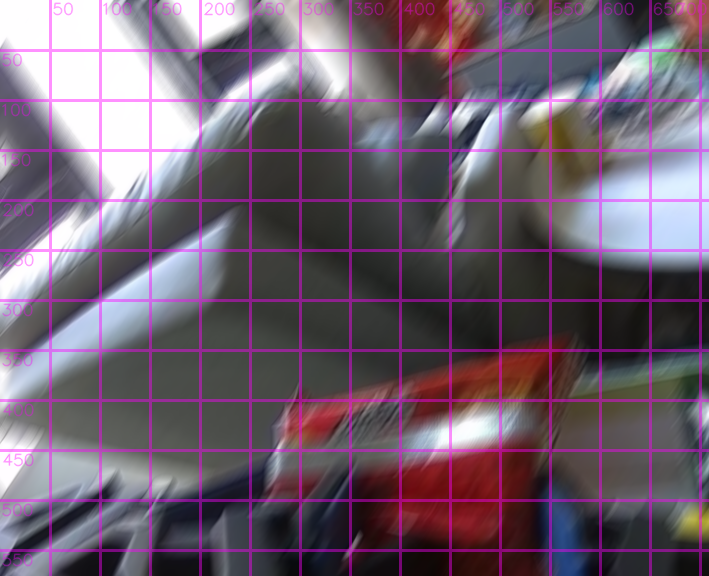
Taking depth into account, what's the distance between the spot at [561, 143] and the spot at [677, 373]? 59.5 centimeters.
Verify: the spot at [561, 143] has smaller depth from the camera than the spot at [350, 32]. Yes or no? Yes.
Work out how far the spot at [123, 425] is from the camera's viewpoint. 64.5 centimeters.
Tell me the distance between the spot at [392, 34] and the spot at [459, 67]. 29.5 centimeters.
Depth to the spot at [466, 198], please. 72.6 centimeters.
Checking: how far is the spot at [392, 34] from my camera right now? 215.7 centimeters.
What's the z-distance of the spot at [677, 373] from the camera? 20.6 centimeters.
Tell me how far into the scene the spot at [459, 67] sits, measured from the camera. 209.6 centimeters.
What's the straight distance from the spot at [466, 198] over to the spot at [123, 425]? 48.8 centimeters.
